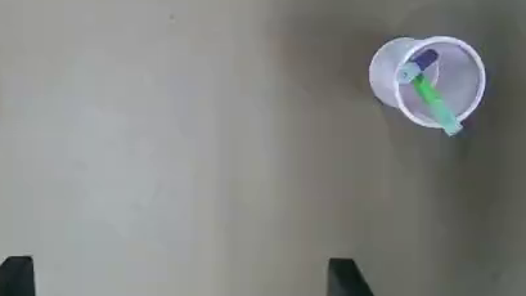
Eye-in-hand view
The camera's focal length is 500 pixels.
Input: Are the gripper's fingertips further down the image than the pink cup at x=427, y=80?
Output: yes
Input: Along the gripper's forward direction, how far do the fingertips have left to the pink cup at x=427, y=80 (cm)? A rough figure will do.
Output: 37
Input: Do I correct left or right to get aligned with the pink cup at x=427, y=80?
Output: right
